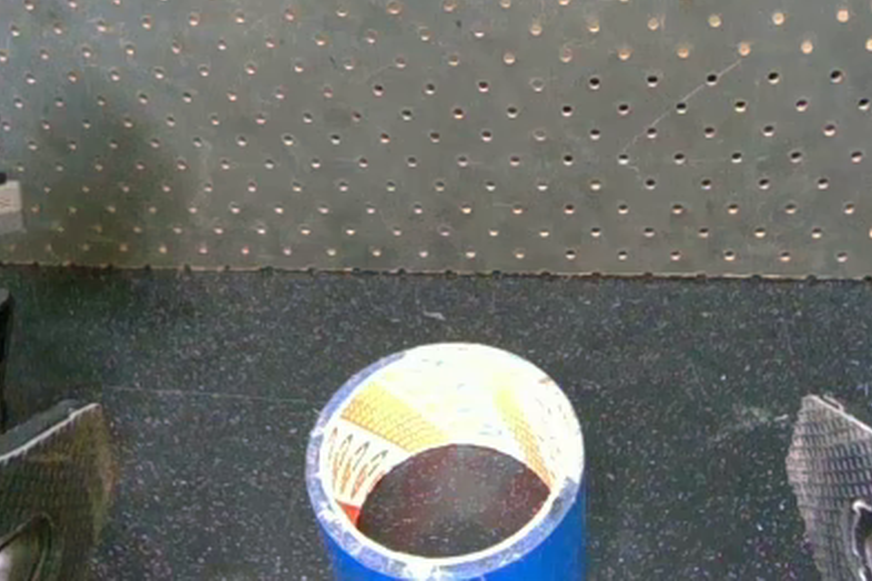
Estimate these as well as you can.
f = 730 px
Query: Camera view: the pegboard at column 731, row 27 left or right of the gripper?
Result: Right.
Query: what's the forward distance to the tape roll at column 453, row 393 from the fingertips along the approach axis
Report lengths in centimetres. Roughly is fine. Write numbers in words.
Result: Thirteen centimetres.
Query: What forward advance puts the fingertips level with the pegboard in centimetres? Roughly is fine. Write numbers in words.
Result: Twenty-three centimetres.
